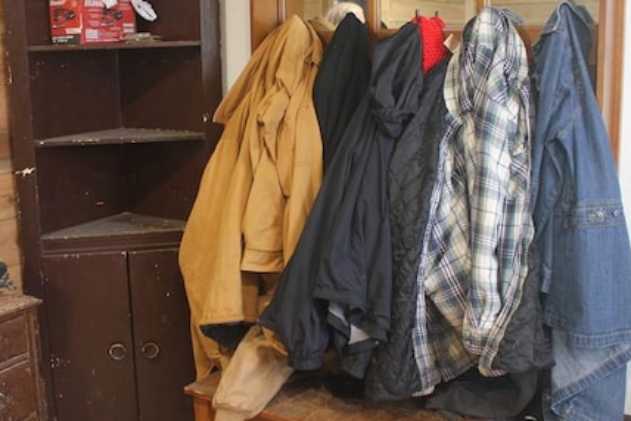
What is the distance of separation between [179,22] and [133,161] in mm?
545

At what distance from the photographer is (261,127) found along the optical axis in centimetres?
220

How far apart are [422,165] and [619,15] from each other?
22.9 inches

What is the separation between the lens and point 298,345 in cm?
198

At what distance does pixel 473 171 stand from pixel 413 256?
0.80 feet

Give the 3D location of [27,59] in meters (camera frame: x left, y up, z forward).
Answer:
(0.90, 0.47, 2.51)

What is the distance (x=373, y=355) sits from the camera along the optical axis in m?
2.01

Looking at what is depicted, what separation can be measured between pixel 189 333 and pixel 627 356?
1.37 meters

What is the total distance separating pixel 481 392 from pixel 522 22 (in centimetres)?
93

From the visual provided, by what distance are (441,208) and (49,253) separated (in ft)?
4.37

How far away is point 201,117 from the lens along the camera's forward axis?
8.80 feet

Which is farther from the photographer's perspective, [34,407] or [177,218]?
[177,218]

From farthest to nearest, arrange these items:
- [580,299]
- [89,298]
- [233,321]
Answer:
[89,298] > [233,321] > [580,299]

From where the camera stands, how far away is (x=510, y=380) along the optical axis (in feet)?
6.72

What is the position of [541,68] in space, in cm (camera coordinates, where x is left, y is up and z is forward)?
(-52, 33, 188)

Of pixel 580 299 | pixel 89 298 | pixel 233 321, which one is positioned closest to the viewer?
pixel 580 299

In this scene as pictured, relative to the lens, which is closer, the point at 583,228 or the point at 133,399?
the point at 583,228

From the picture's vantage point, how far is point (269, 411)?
7.05 ft

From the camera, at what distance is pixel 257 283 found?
226 cm

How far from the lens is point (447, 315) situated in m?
1.97

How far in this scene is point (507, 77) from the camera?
1910mm

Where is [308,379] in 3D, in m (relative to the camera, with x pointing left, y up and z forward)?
(0.02, -0.47, 2.32)

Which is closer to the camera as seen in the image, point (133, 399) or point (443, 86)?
point (443, 86)
